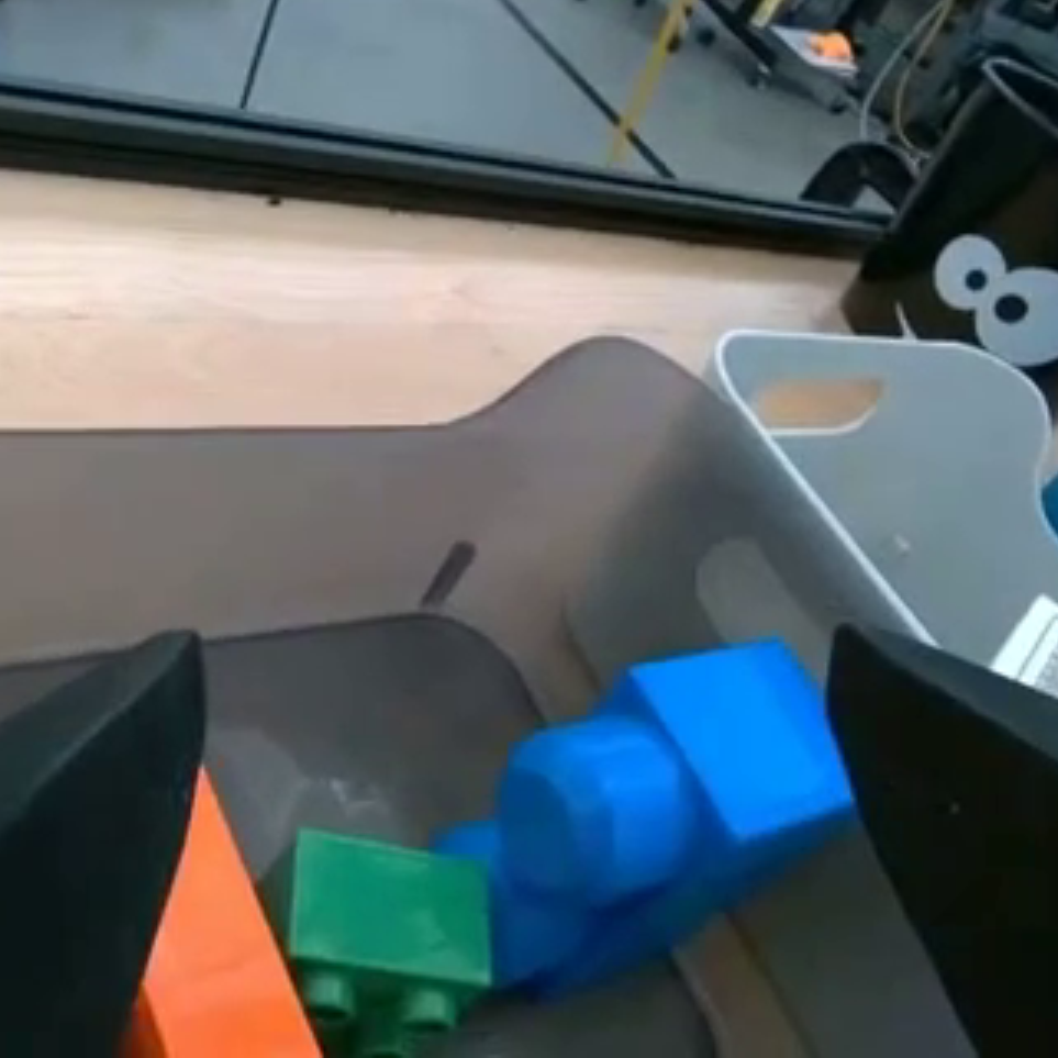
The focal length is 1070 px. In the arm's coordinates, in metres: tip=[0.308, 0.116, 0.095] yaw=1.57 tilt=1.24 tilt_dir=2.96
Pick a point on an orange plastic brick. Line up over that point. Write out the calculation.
Orange plastic brick: at (212, 944)
Where the gripper would land: (258, 940)
Error right in the picture ≈ -0.007 m
Error up in the picture ≈ -0.002 m
Picture right, in the arm's axes = (cos(yaw), sin(yaw)) = (cos(1.57), sin(1.57)) = (0.001, 1.000)
Picture up, in the arm's axes = (-sin(yaw), cos(yaw)) = (-1.000, 0.001)
Move = error right * picture right + error up * picture up = -0.007 * (0.001, 1.000) + (-0.002) * (-1.000, 0.001) = (0.002, -0.007) m
Goal = tip + move = (0.308, 0.116) + (0.002, -0.007) = (0.310, 0.109) m
Length of the move = sqrt(0.002^2 + (-0.007)^2) = 0.007 m
Lined up before the move (within 0.02 m)? 0.007 < 0.02, so yes
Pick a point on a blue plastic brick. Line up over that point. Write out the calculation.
Blue plastic brick: at (670, 795)
Where the gripper would land: (258, 940)
Error right in the picture ≈ 0.054 m
Error up in the picture ≈ 0.022 m
Picture right, in the arm's axes = (cos(yaw), sin(yaw)) = (cos(1.57), sin(1.57)) = (0.001, 1.000)
Picture up, in the arm's axes = (-sin(yaw), cos(yaw)) = (-1.000, 0.001)
Move = error right * picture right + error up * picture up = 0.054 * (0.001, 1.000) + 0.022 * (-1.000, 0.001) = (-0.022, 0.054) m
Goal = tip + move = (0.308, 0.116) + (-0.022, 0.054) = (0.286, 0.170) m
Length of the move = sqrt((-0.022)^2 + 0.054^2) = 0.058 m
Lined up before the move (within 0.02 m)? 0.058 >= 0.02, so no
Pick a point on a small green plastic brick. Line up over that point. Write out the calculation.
Small green plastic brick: at (387, 927)
Where the gripper would land: (258, 940)
Error right in the picture ≈ 0.022 m
Error up in the picture ≈ 0.008 m
Picture right, in the arm's axes = (cos(yaw), sin(yaw)) = (cos(1.57), sin(1.57)) = (0.001, 1.000)
Picture up, in the arm's axes = (-sin(yaw), cos(yaw)) = (-1.000, 0.001)
Move = error right * picture right + error up * picture up = 0.022 * (0.001, 1.000) + 0.008 * (-1.000, 0.001) = (-0.008, 0.022) m
Goal = tip + move = (0.308, 0.116) + (-0.008, 0.022) = (0.300, 0.138) m
Length of the move = sqrt((-0.008)^2 + 0.022^2) = 0.023 m
Lined up before the move (within 0.02 m)? 0.023 >= 0.02, so no
